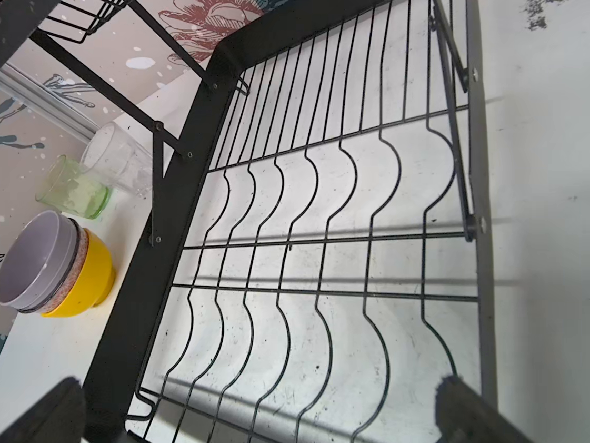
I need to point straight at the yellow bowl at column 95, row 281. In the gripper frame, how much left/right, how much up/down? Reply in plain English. In gripper coordinates, pointing the fingers straight at the yellow bowl at column 95, row 281 calls for a shift of 8.1 inches to the left and 8.2 inches down.
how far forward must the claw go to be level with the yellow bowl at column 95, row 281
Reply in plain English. Moving straight along its axis, the tool tip reaches the level of the yellow bowl after 11.5 inches.
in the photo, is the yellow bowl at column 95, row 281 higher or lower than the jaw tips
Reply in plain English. In the photo, the yellow bowl at column 95, row 281 appears higher than the jaw tips.
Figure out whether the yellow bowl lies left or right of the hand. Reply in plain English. Relative to the end effector, the yellow bowl falls on the left.
